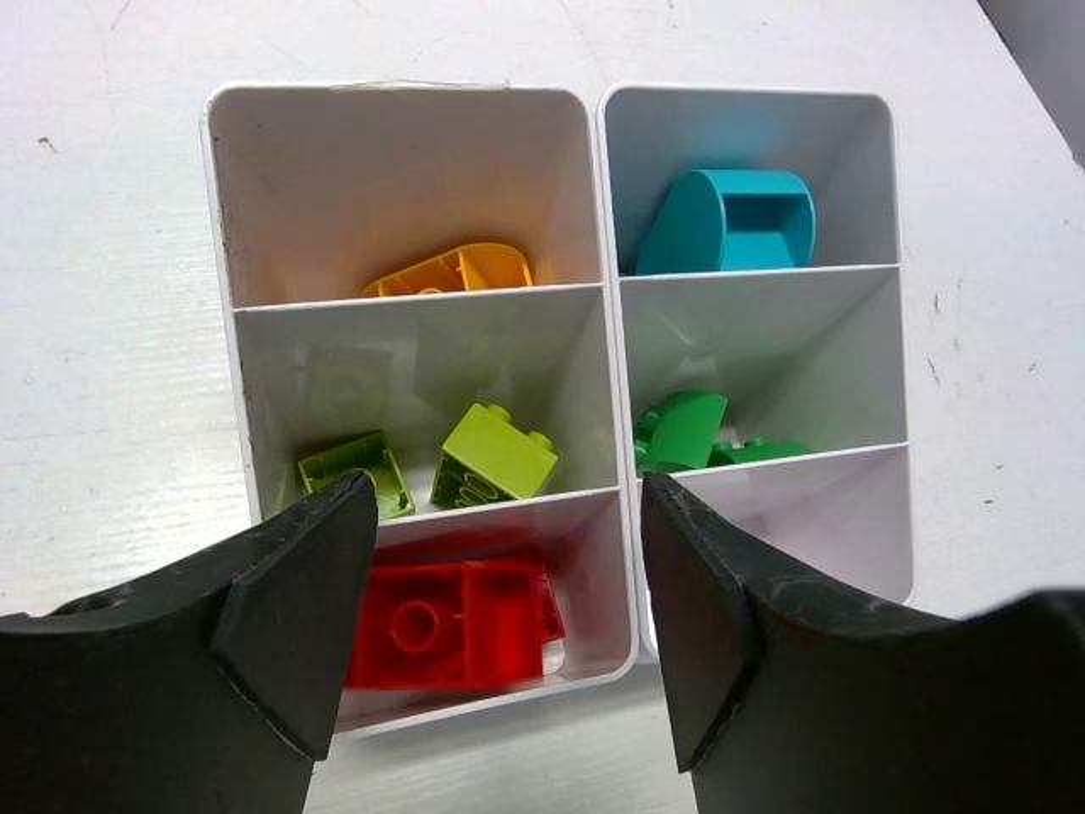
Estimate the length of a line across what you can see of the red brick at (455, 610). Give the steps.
Actual size ~ 3.6 cm
Endpoints: (455, 562), (455, 691)
Size in the image = 691 - 562 = 129 px
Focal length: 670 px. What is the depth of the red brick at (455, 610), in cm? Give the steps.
Distance from the camera = focal length * actual size / size in the image = 670 * 3.6 / 129 = 18.7 cm
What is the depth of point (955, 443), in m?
0.322
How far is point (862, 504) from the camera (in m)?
0.223
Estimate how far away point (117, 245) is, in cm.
27.8
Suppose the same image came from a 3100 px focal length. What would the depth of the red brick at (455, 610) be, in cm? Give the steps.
Distance from the camera = focal length * actual size / size in the image = 3100 * 3.6 / 129 = 86.5 cm
